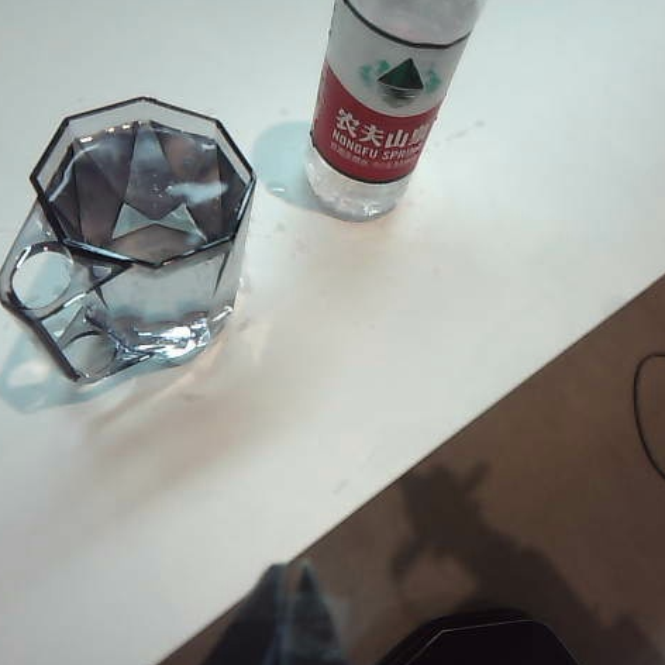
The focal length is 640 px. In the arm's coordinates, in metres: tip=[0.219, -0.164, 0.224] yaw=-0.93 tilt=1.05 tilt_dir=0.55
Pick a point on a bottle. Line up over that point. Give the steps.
Bottle: at (395, 44)
Going straight down, the gripper lands: below the picture
Gap right in the picture ≈ 0.037 m
Gap up in the picture ≈ 0.241 m
Picture right, in the arm's axes = (cos(yaw), sin(yaw)) = (cos(-0.93), sin(-0.93)) = (0.598, -0.802)
Picture up, in the arm's axes = (-sin(yaw), cos(yaw)) = (0.802, 0.598)
Move = gap right × picture right + gap up × picture up = 0.037 × (0.598, -0.802) + 0.241 × (0.802, 0.598) = (0.215, 0.114) m
Target = tip + move = (0.219, -0.164) + (0.215, 0.114) = (0.434, -0.050) m
Distance to move = √(0.215² + 0.114²) = 0.243 m
Already lined up (within 0.02 m)? 0.243 ≥ 0.02, so no
